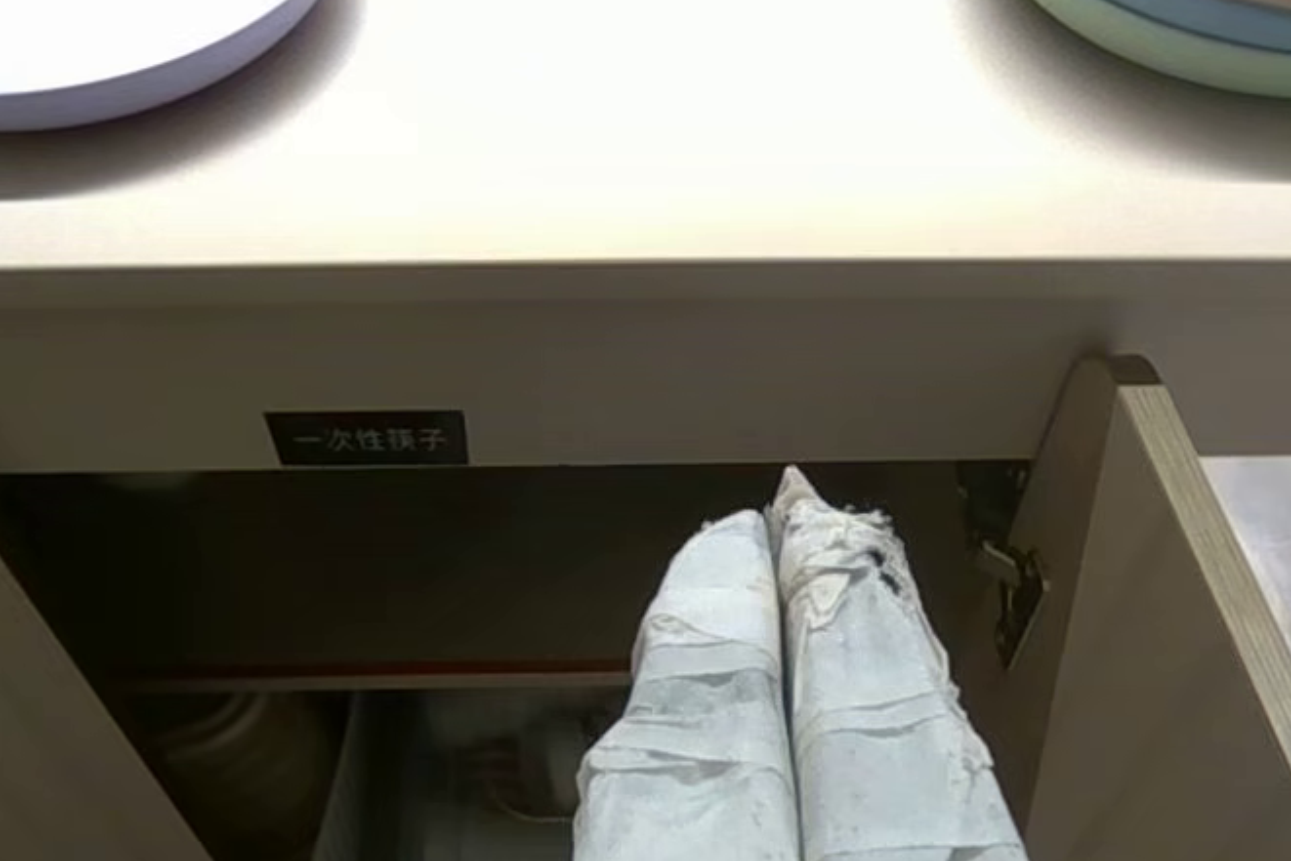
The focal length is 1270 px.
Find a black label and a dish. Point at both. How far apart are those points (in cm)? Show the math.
Black label: at (366, 440), depth ≈ 43.7 cm
Dish: at (30, 2), depth ≈ 41.4 cm
Offset in the image plane ≈ 17.6 cm
Depth offset = 43.7 - 41.4 = 2.3 cm
Total distance = √(offset in the image plane² + depth offset²) = √(17.6² + 2.3²) = 17.7 cm
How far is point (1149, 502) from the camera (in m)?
0.384
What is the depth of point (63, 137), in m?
0.383
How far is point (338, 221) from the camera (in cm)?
36.5
